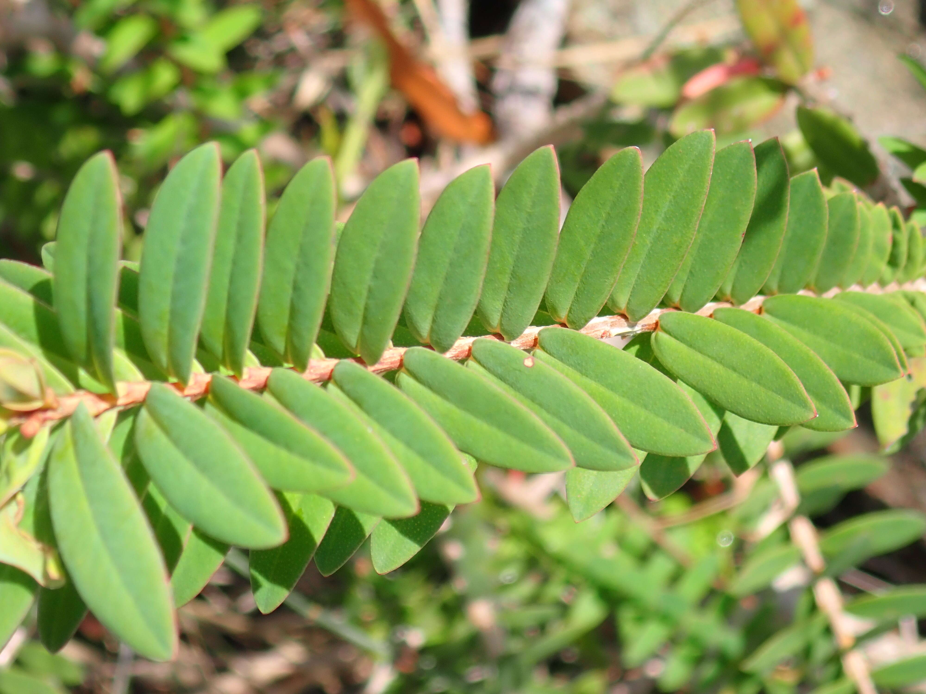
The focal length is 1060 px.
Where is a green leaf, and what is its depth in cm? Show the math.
Position in the image: (109, 541)
Endpoints: (65, 425), (156, 658)
Apparent size = sqrt((156 - 65)^2 + (658 - 425)^2) = 250 px
Physical size ≈ 2.6 cm
Depth = focal length * physical size / apparent size = 1060 * 2.6 / 250 = 11.0 cm
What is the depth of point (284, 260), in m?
0.127
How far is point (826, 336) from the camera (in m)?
0.140
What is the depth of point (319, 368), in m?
0.131
